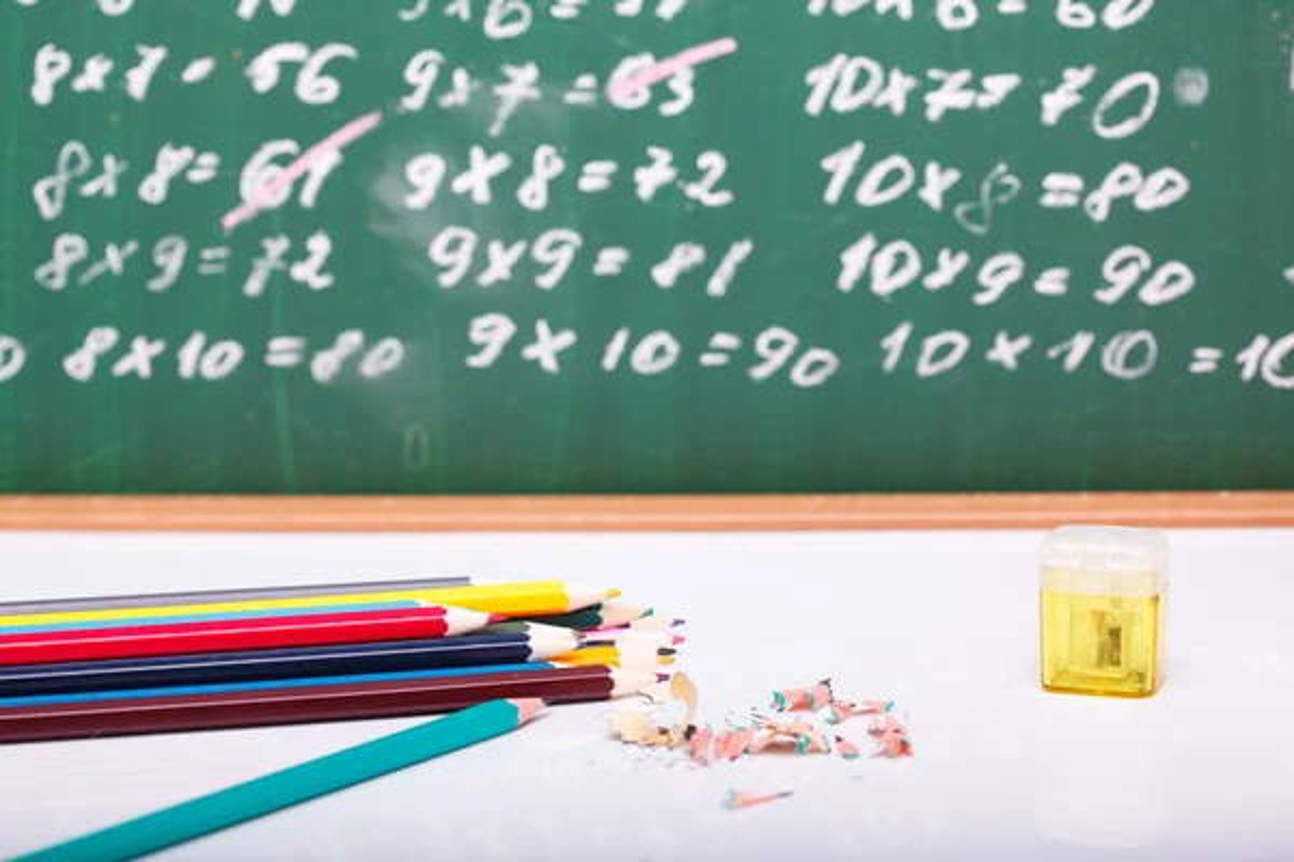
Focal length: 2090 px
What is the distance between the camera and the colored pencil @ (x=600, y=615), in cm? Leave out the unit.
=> 48.2
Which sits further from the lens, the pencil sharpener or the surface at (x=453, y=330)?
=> surface at (x=453, y=330)
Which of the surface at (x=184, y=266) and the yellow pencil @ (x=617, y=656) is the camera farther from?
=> surface at (x=184, y=266)
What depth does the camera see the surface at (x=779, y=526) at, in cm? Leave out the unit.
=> 66.3
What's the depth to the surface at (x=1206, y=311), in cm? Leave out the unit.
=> 68.9
